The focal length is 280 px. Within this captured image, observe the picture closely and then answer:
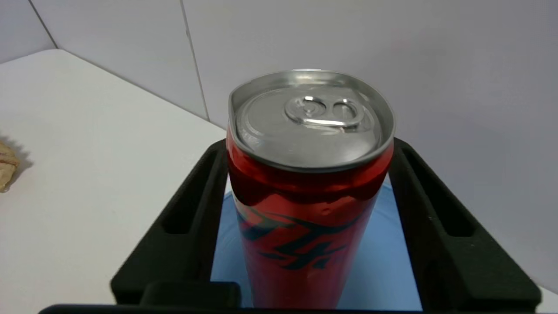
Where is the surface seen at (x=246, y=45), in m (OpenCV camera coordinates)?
(-0.029, -0.094, 0.234)

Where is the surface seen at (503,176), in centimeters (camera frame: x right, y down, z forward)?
(13.9, 1.1, 17.6)

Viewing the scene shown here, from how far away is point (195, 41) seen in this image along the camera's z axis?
0.268m

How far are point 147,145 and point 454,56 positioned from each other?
307mm

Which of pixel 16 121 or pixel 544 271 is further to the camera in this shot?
pixel 16 121

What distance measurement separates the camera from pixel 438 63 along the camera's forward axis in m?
0.158

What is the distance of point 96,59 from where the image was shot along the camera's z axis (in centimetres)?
43.5

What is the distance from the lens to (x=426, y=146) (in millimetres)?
195

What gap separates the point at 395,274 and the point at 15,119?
475mm

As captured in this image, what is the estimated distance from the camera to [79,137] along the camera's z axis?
33.7cm

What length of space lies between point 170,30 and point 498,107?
281 mm

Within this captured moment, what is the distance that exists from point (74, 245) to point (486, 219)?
32.4 centimetres

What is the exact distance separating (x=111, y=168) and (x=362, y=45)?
10.88 inches

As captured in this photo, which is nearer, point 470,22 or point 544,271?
point 470,22

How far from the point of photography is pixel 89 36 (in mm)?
402

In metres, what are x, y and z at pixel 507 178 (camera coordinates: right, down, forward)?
(0.141, 0.012, 0.175)

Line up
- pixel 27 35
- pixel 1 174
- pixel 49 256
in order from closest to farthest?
pixel 49 256 → pixel 1 174 → pixel 27 35

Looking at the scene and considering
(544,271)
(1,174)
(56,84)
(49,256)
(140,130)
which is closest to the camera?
(544,271)

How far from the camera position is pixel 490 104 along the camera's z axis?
155 mm

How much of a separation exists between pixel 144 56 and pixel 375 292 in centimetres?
35.2

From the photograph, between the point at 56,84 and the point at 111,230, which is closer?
the point at 111,230

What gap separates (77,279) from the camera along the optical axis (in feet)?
0.703

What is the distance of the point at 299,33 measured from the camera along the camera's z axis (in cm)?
19.8
